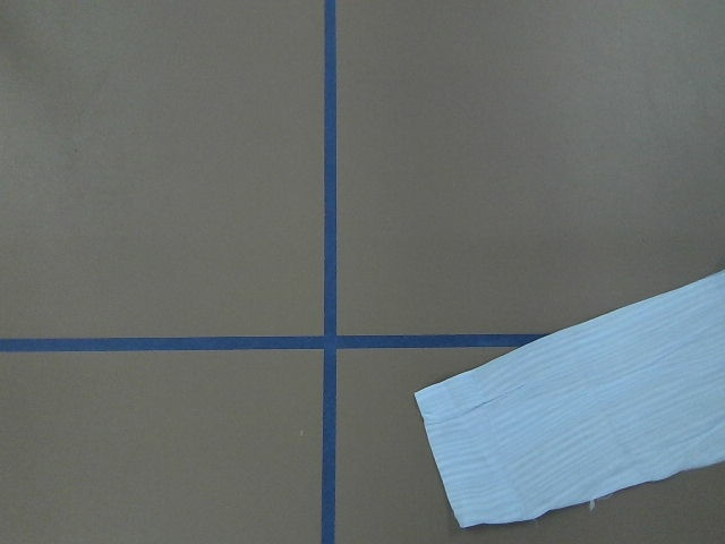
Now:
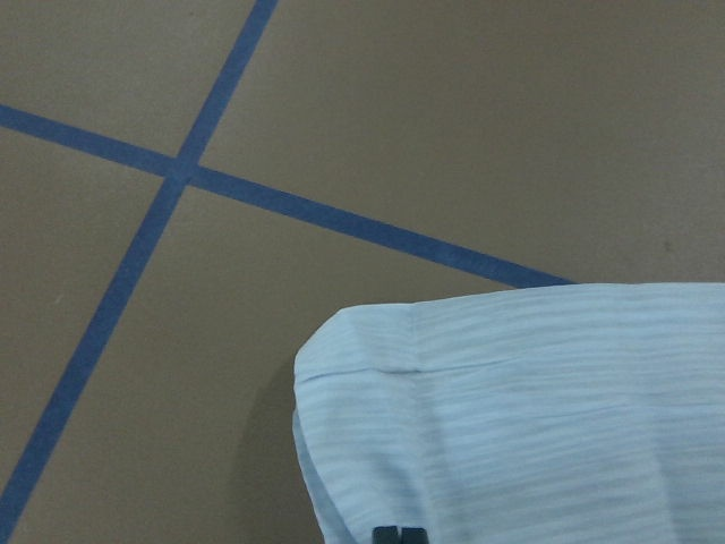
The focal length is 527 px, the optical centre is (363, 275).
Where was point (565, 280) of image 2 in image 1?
[541, 335]
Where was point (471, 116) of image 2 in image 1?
[468, 257]
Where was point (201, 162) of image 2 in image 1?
[338, 333]
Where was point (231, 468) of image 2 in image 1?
[418, 480]
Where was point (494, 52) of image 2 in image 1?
[468, 213]
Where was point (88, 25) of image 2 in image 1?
[236, 268]
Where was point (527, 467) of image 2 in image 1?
[548, 434]
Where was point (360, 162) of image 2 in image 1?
[420, 304]
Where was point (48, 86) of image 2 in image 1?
[233, 314]
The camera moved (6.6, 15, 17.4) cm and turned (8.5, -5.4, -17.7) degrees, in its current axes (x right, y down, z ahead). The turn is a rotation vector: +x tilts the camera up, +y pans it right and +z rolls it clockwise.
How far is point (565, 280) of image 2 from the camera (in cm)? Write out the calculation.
In image 1: (541, 335)
Lens distortion: small
Without the rotation = (541, 335) rotated by (-8.5, 5.4, 17.7) degrees = (564, 483)
Shift in y = 483 - 280 = 203 px
Pixels from centre = 483 - 275 = 208 px
Depth = (focal length * move down - pixels from centre * move ahead) / shift = (527 * 15 - 208 * 17.4) / 203 = (7905 - 3619.2) / 203 = 4285.8 / 203 = 21.1 cm
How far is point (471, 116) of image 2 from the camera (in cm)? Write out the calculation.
In image 1: (468, 257)
Lens distortion: small
Without the rotation = (468, 257) rotated by (-8.5, 5.4, 17.7) degrees = (510, 377)
Shift in y = 377 - 116 = 261 px
Pixels from centre = 377 - 275 = 102 px
Depth = (focal length * move down - pixels from centre * move ahead) / shift = (527 * 15 - 102 * 17.4) / 261 = (7905 - 1774.8) / 261 = 6130.2 / 261 = 23.5 cm
